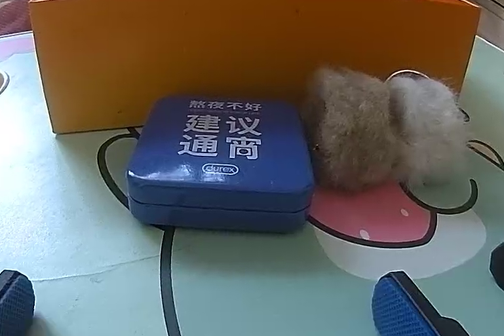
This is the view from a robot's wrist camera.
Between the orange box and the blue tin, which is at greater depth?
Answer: The orange box
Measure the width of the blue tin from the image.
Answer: 65 mm
